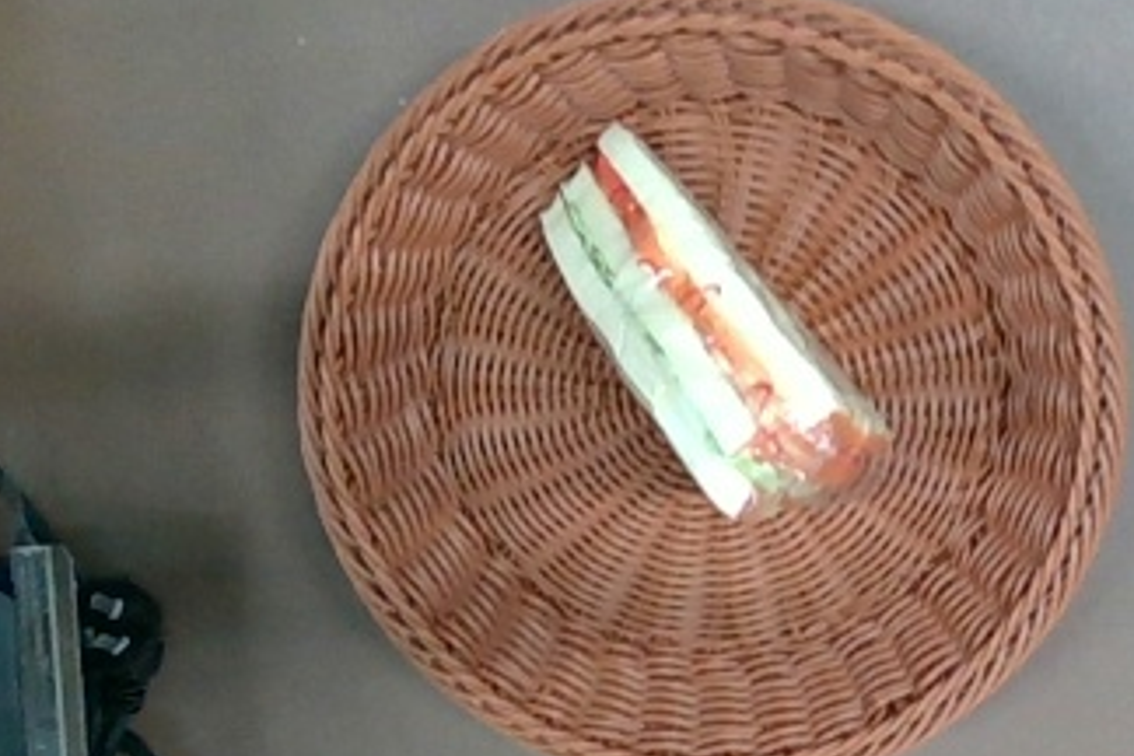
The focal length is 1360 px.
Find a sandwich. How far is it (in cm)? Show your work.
Position in the image: (705, 320)
Opposite edges: (631, 387), (758, 277)
Size in pixels = sqrt((758 - 631)^2 + (387 - 277)^2) = 168 px
Real size: about 5.4 cm
Distance = focal length * real size / size in pixels = 1360 * 5.4 / 168 = 43.7 cm
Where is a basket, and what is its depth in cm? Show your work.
Position in the image: (446, 509)
Opposite edges: (299, 388), (1128, 388)
Size in pixels = 1128 - 299 = 829 px
Real size: about 29.3 cm
Distance = focal length * real size / size in pixels = 1360 * 29.3 / 829 = 48.1 cm
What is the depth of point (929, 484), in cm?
52.9
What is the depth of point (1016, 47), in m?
0.500
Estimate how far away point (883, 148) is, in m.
0.494
